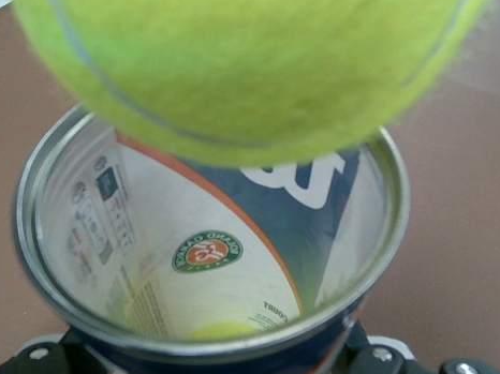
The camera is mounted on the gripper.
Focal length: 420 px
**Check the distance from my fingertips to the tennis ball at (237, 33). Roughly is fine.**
125 mm

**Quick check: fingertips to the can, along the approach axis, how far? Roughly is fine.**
35 mm

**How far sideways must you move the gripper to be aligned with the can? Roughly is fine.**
7 mm left

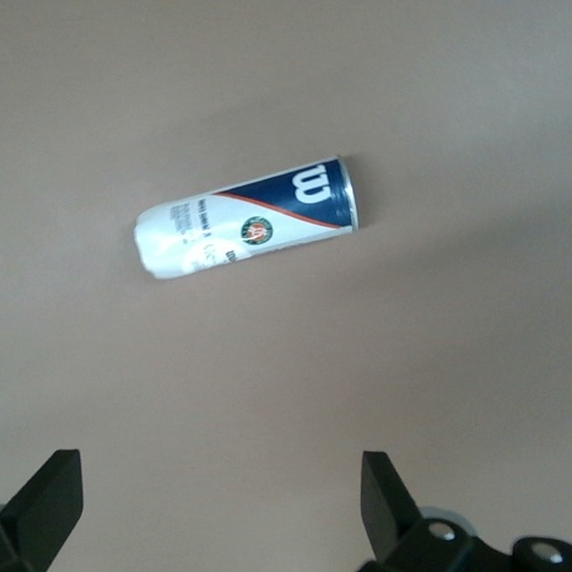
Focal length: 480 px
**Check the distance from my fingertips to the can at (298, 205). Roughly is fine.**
310 mm

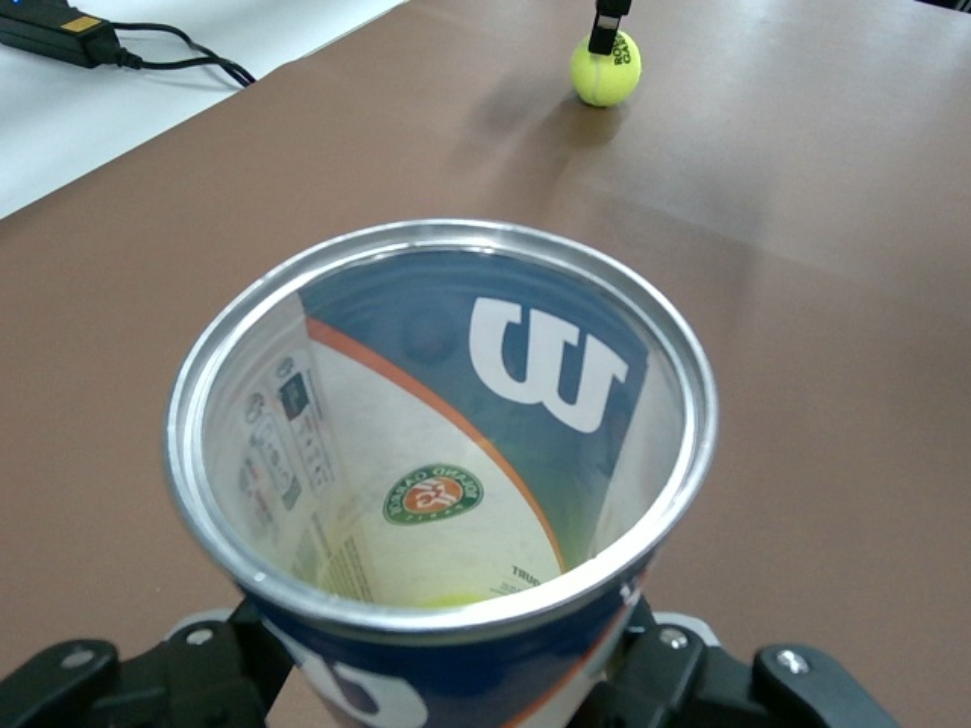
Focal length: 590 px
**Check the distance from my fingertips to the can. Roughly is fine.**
46 mm

